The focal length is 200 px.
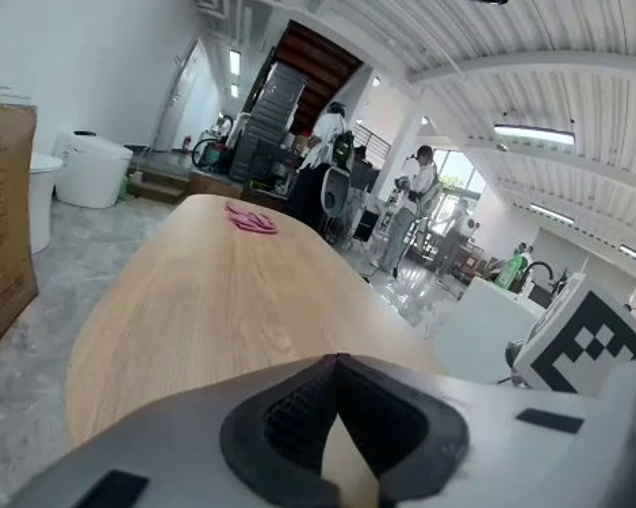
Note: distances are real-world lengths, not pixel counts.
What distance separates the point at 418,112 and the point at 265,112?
227.4cm

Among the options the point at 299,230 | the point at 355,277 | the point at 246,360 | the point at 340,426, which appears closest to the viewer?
the point at 340,426

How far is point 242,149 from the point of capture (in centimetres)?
232.2

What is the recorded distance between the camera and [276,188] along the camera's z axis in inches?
96.92

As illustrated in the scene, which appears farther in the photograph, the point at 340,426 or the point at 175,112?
the point at 175,112

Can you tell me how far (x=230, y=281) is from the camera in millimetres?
299

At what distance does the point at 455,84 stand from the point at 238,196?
3.30m

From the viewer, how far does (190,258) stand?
0.31 metres

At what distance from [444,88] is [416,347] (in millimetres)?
3628

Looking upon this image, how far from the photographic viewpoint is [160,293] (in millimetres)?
214

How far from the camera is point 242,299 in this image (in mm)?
274

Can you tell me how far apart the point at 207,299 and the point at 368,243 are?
2.66 m

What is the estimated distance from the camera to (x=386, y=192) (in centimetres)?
297.4

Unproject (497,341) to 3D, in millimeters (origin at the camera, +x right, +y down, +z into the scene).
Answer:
(706, 349, 600)

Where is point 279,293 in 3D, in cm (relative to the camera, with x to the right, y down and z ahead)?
(-6.2, 6.4, 32.2)

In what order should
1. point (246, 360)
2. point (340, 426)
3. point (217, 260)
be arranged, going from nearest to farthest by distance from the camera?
point (340, 426) → point (246, 360) → point (217, 260)

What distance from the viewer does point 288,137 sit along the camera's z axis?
287.0 centimetres

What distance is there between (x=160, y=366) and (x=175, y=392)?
2.9 centimetres

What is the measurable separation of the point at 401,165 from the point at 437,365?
3.21 meters

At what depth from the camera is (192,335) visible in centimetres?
18.6

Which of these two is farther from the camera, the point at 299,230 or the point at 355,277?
the point at 299,230

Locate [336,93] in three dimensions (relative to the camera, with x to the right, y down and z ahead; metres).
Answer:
(0.276, -2.765, 2.976)

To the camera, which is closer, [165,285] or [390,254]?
[165,285]
